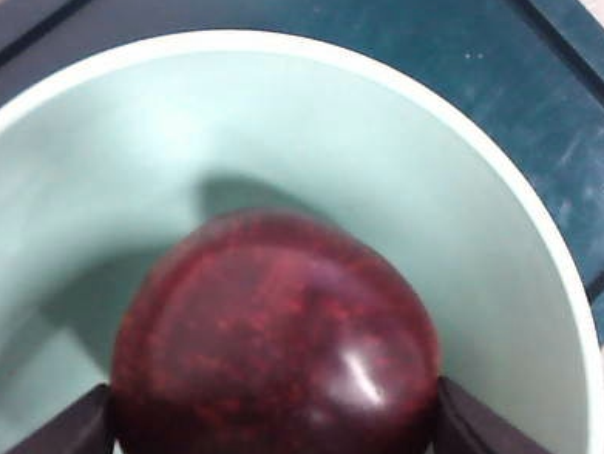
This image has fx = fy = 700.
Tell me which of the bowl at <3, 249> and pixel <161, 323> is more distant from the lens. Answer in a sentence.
That's the bowl at <3, 249>.

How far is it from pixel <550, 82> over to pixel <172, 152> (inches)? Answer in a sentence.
It's about 4.4in.

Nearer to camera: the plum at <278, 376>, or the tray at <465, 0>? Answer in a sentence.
It's the plum.

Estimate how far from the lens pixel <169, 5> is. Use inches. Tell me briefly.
Looks like 7.2in.

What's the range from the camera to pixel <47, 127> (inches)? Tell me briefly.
Maybe 4.9in.

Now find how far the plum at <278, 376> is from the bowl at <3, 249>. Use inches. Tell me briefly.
Roughly 2.5in in a straight line.

